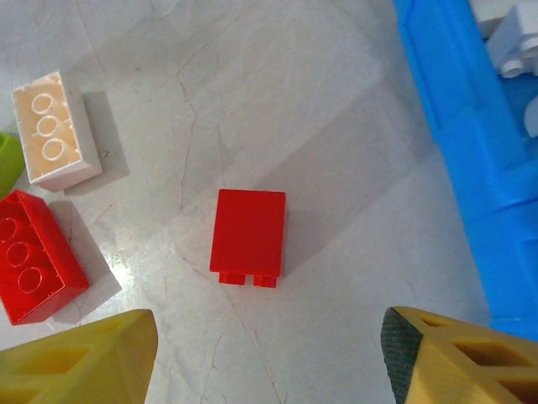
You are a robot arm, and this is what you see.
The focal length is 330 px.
With x increasing rightward in the image, would sorting the list [the small red brick at 248,234, the cream brick at 52,130] by descending x leave it unchanged?
Answer: yes
Looking from the camera, on which side of the small red brick at 248,234 would you find the cream brick at 52,130, left or right?
Answer: left
If this photo were cut into a left photo and a right photo, which one, left or right, would the blue tray at 458,143 mostly fit into?
Answer: right
